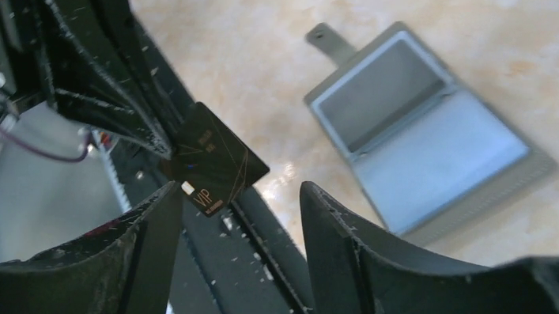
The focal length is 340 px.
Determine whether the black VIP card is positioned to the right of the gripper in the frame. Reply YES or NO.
NO
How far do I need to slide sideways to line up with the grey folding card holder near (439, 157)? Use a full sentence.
With respect to the gripper tips, the lateral displacement of the grey folding card holder is 130 millimeters to the right.
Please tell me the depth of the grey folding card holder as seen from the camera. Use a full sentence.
Measured from the camera, the grey folding card holder is 226 millimeters away.
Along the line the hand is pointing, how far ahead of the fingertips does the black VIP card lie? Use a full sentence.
Measured along the approach axis, the fingertips are short of the black VIP card by 39 millimeters.
